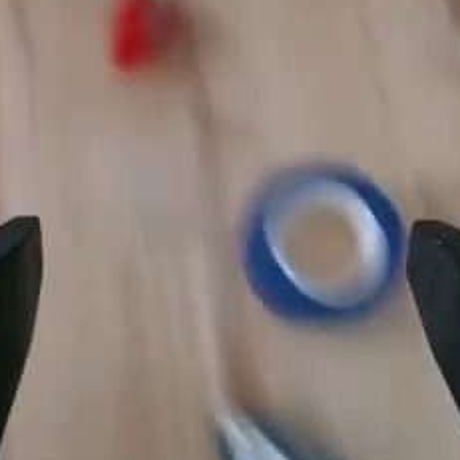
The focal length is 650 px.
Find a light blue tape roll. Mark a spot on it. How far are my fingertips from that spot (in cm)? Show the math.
Where the fingertips would meet: pixel (231, 262), depth ≈ 11.0 cm
Light blue tape roll: pixel (333, 186), depth ≈ 25.9 cm
Forward = object depth - fingertip depth = 25.9 - 11.0 = 14.9 cm
Right of the fingertips ≈ 5.5 cm
Down from the fingertips ≈ -0.4 cm
Distance = sqrt(forward^2 + right^2 + down^2) = sqrt(14.9^2 + 5.5^2 + (-0.4)^2) = 15.9 cm
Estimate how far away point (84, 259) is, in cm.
27.4
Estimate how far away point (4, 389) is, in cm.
9.0
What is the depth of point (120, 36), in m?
0.299
